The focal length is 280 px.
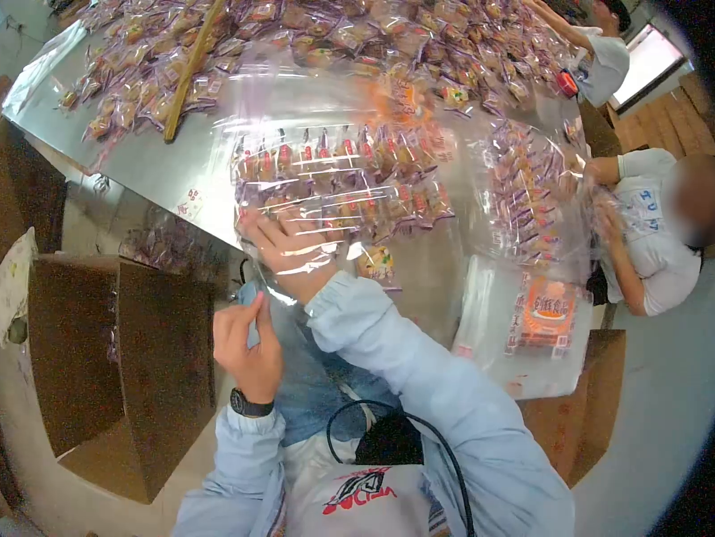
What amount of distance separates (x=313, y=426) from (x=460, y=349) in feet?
0.95

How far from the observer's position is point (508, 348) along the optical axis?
1.508 ft

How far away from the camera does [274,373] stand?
305 mm

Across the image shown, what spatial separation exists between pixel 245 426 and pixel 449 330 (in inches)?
14.53

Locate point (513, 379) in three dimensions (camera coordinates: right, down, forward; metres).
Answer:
(0.324, 0.223, 0.463)

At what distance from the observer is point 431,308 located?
1.567 ft

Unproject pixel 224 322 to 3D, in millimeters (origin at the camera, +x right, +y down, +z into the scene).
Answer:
(-148, 61, 280)

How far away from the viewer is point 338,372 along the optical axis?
0.49 metres

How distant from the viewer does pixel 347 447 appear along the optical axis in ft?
1.24

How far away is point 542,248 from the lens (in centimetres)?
44.1

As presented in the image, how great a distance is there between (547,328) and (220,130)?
75.9 centimetres

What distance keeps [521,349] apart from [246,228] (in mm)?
541

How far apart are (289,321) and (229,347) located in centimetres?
22.4

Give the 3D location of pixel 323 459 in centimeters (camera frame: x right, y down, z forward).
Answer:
(-4.6, 31.8, 37.8)

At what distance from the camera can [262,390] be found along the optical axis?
295mm

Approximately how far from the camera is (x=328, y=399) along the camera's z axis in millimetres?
455

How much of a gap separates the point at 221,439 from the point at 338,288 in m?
0.26

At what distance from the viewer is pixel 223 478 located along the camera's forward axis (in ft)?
0.92
